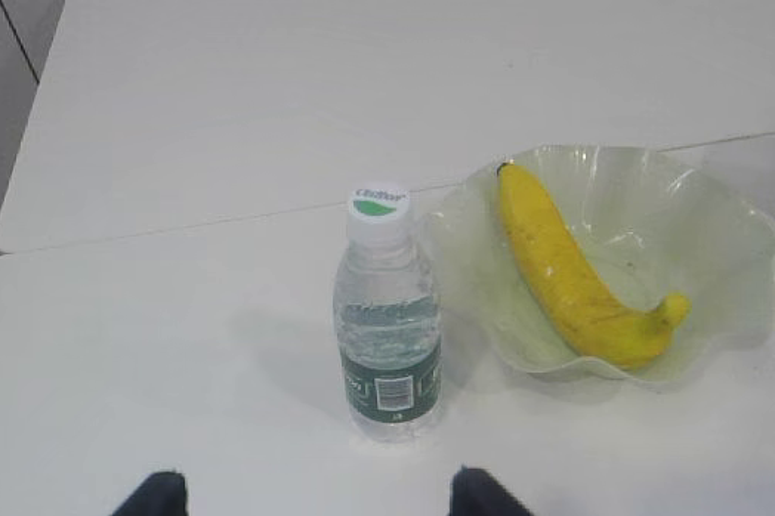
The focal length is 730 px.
Operator: When the wrist drifts left in the image from above the white cap at <379, 206>, is it going away from or toward the banana?
Robot: away from
Operator: If the photo were flipped upside down, which of the banana or the white cap at <379, 206> would end up nearer the top edge?
Robot: the banana
Operator: Which direction should the banana be nudged, left or right, to bring it sideways toward the bottle at <385, 292> in the picture?
Robot: left
Operator: When packing a bag, which of the white cap at <379, 206> or the bottle at <385, 292> is the less bulky item to fit in?
Robot: the white cap
